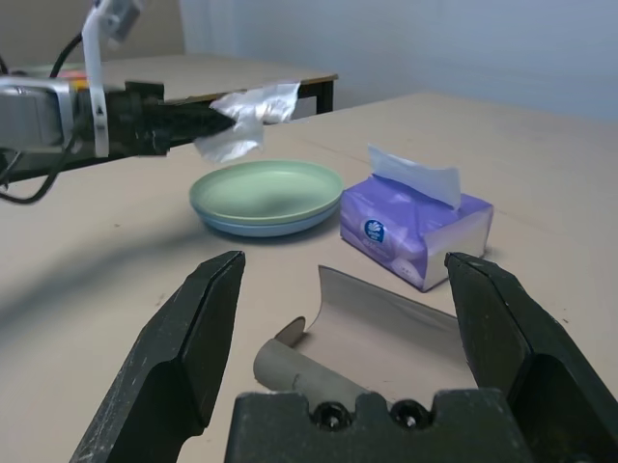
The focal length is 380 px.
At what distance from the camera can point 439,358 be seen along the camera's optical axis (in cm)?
26.3

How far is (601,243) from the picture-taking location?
1.353 ft

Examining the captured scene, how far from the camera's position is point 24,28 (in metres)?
1.62

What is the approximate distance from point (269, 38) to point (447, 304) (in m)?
2.07

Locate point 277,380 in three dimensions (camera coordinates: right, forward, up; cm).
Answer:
(-1.7, 24.3, -9.7)

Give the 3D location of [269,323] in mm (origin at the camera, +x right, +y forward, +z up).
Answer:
(-28, 307, -76)

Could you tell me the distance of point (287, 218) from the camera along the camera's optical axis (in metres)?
0.40

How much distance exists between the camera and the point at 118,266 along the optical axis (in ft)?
1.23

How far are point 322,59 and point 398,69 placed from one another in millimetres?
436

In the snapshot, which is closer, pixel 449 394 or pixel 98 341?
pixel 449 394

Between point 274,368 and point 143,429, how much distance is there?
184 mm

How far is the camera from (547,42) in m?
1.18

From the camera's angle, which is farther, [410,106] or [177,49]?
[177,49]

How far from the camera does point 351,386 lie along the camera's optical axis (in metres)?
0.23

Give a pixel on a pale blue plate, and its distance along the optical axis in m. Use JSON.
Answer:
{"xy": [262, 229], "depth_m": 0.400}

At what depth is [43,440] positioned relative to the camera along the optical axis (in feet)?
0.73

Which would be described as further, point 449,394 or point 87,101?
point 87,101

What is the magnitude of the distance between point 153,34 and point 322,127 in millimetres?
1739
